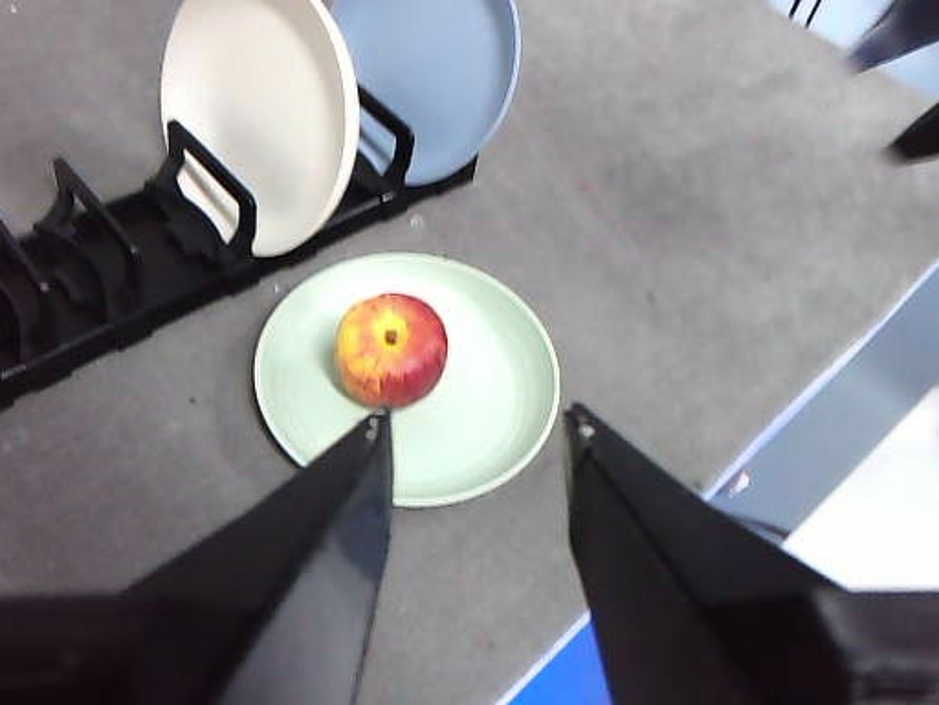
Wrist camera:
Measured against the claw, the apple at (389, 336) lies left.
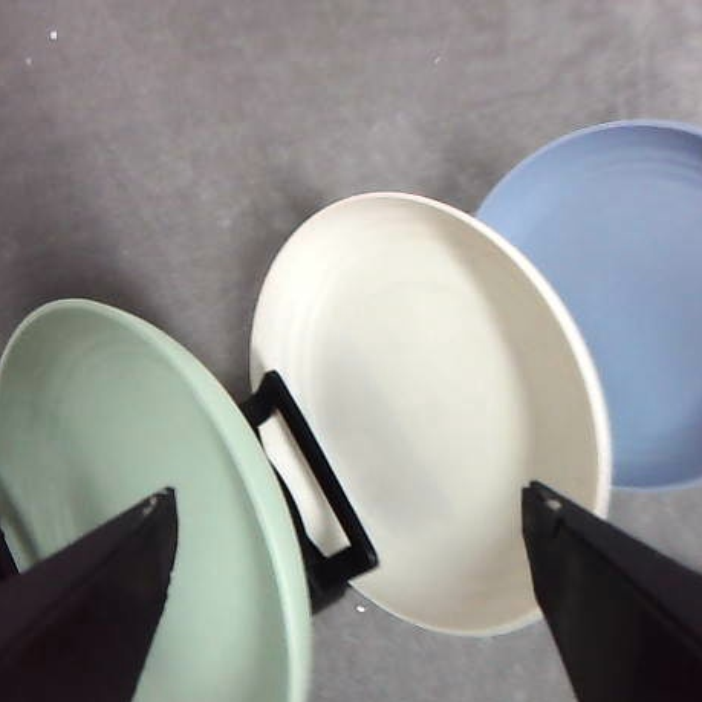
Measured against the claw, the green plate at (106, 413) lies left.
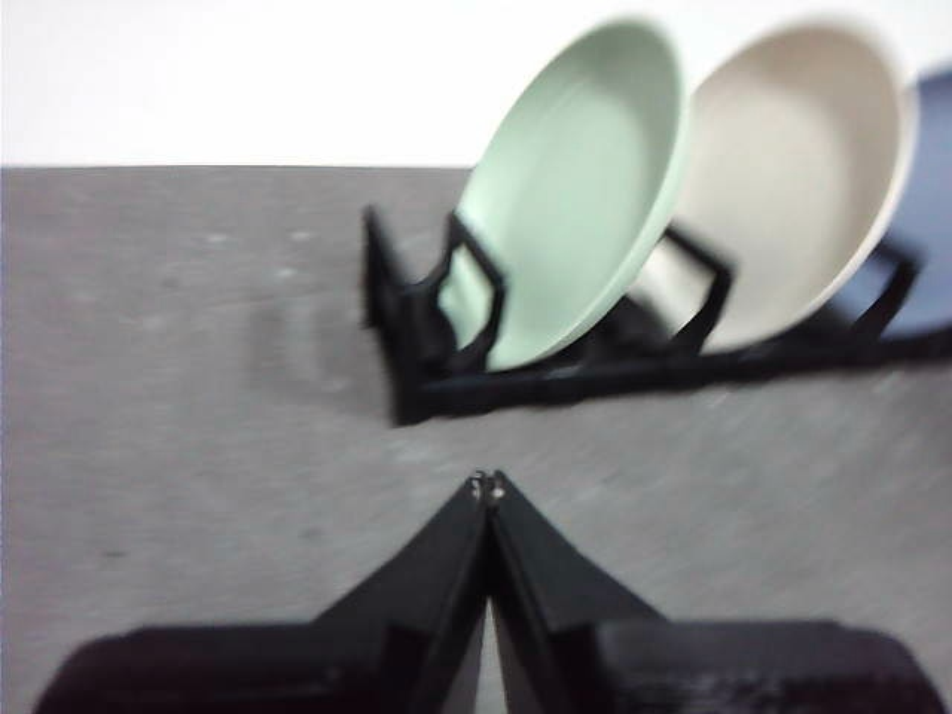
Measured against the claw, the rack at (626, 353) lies right.
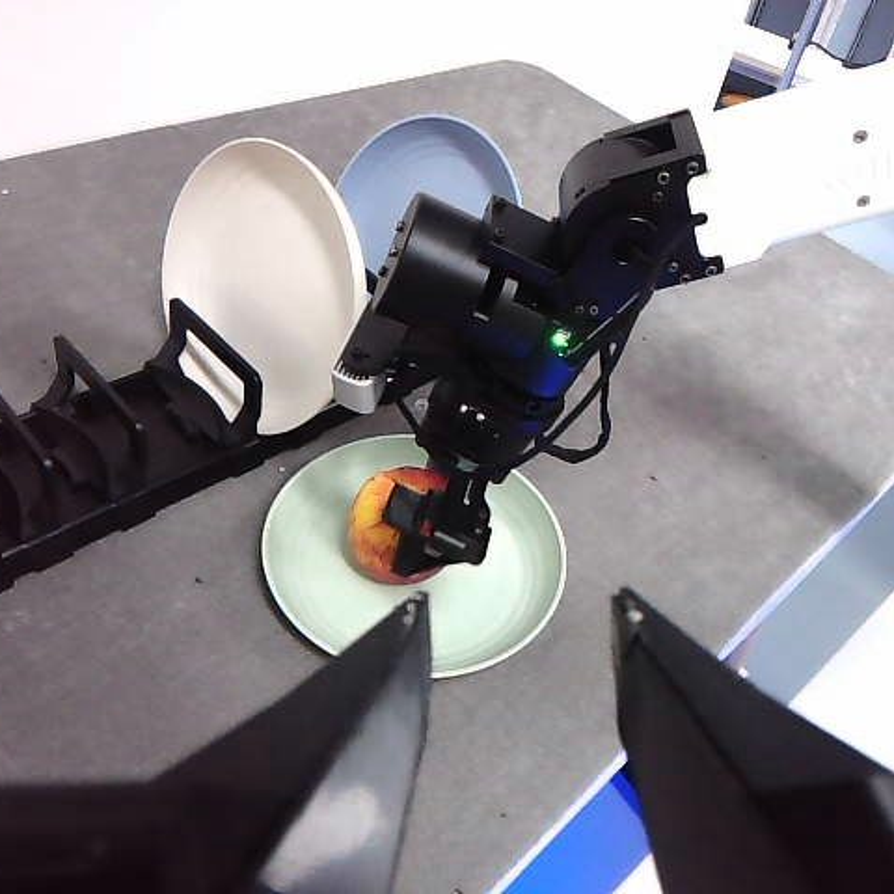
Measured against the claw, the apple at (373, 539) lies left.
